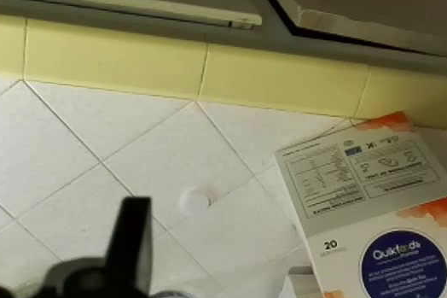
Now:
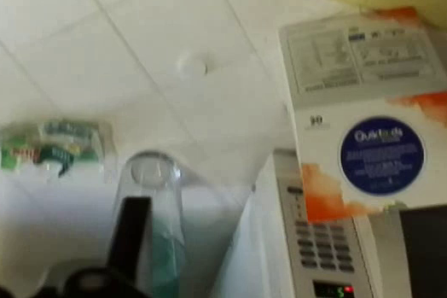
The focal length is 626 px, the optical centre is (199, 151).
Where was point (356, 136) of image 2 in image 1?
[374, 255]
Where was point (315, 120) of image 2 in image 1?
[329, 245]
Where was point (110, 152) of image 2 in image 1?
out of view
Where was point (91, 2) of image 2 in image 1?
[87, 156]
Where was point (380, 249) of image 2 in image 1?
out of view
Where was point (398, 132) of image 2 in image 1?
[416, 245]
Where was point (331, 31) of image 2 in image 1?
[327, 147]
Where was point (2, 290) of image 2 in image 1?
on the gripper
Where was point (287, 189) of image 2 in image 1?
out of view
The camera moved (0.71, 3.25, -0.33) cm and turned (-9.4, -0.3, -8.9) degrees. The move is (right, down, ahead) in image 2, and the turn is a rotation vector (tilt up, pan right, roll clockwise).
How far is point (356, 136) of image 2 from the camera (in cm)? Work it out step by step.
Same point in image 1: (374, 255)
Lens distortion: small
Without the rotation = (374, 255) rotated by (9.4, 0.3, 8.9) degrees = (365, 177)
Shift in y = 177 − 136 = 41 px
Pixels from centre = 177 − 151 = 26 px
Depth = (focal length × move down − pixels from centre × move ahead) / shift = (626 × 3.25 − 26 × (-0.33)) / 41 = (2034.5 − (-8.58)) / 41 = 2043.08 / 41 = 49.8 cm
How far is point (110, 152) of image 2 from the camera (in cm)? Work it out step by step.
Same point in image 1: out of view, so can't triangulate
Depth by eye ≈ 72.8 cm
